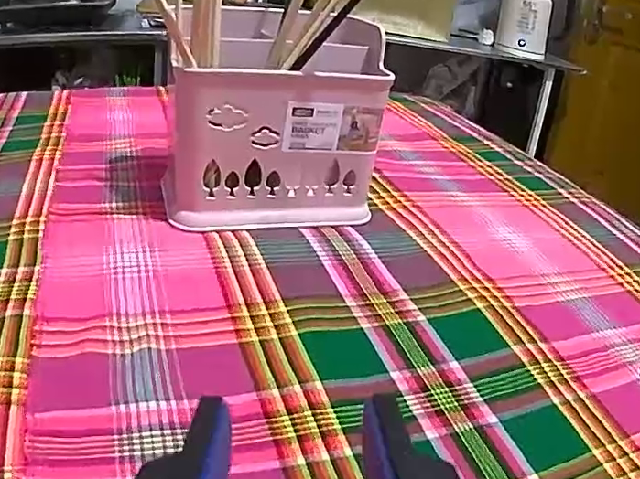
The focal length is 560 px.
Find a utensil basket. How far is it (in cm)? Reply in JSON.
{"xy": [267, 148], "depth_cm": 36.2}
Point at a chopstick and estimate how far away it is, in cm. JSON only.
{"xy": [298, 61], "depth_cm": 33.3}
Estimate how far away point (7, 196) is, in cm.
38.6
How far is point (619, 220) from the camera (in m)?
0.47
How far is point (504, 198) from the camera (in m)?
0.48
